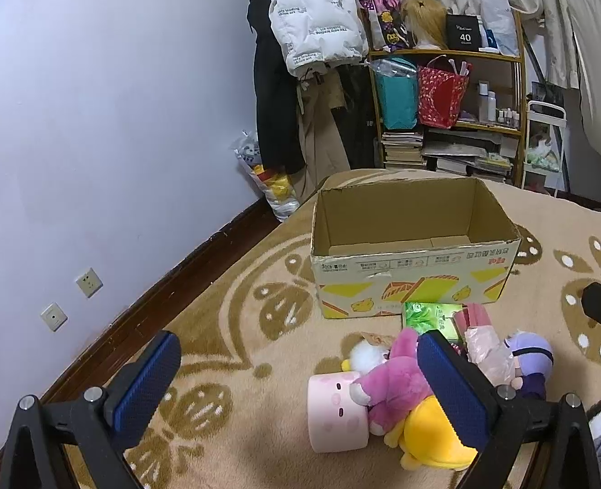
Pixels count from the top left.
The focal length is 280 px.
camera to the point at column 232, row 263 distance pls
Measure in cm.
132.8 cm.
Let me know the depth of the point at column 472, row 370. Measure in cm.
7.1 cm.
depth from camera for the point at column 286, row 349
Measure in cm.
32.4 cm.
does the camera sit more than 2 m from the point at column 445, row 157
No.
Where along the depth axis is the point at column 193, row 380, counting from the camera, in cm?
31.4 cm.
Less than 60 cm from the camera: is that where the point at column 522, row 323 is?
Yes.
